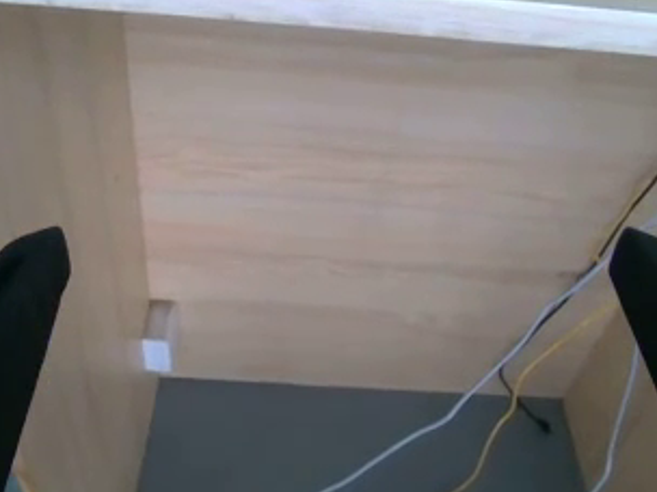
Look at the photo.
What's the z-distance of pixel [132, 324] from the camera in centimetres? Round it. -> 99cm.
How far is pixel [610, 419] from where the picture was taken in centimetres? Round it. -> 115cm.
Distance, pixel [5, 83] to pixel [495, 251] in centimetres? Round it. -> 76cm.
